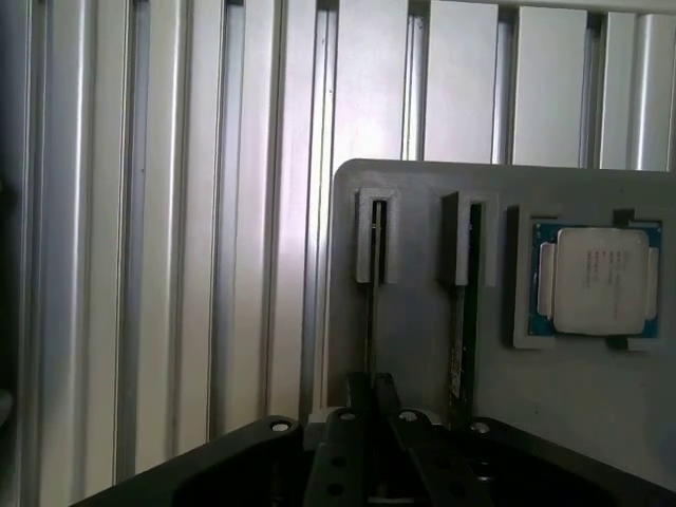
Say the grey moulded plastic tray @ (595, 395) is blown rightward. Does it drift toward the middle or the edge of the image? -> the edge
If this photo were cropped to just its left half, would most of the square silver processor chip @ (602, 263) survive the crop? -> no
